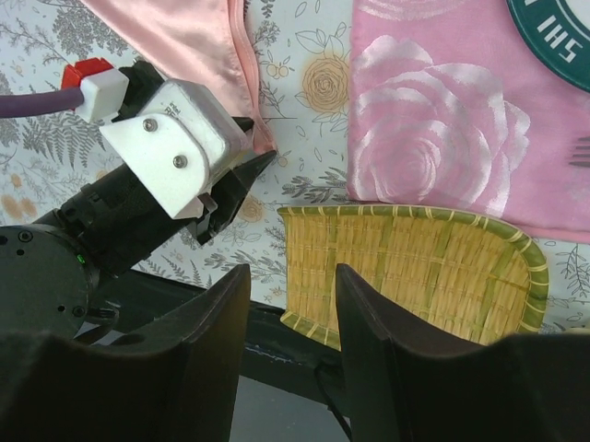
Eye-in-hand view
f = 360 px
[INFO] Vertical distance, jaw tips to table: 0.176 m
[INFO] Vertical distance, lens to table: 0.292 m
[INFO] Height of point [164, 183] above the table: 0.173 m
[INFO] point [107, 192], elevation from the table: 0.148 m
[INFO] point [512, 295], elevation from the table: 0.022 m
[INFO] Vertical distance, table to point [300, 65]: 0.000 m
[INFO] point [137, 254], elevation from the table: 0.149 m
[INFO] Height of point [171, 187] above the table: 0.173 m
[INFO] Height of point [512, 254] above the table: 0.027 m
